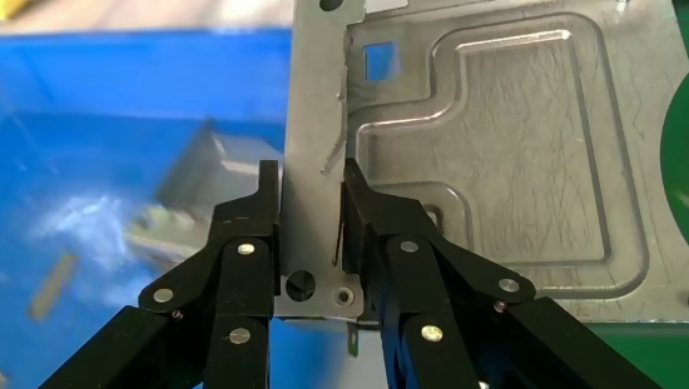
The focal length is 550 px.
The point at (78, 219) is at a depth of 13.8 in.
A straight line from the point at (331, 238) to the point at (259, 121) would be 9.8 in long.
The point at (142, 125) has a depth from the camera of 16.0 in.
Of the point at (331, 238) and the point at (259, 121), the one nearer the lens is the point at (331, 238).
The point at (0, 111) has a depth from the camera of 16.7 in.
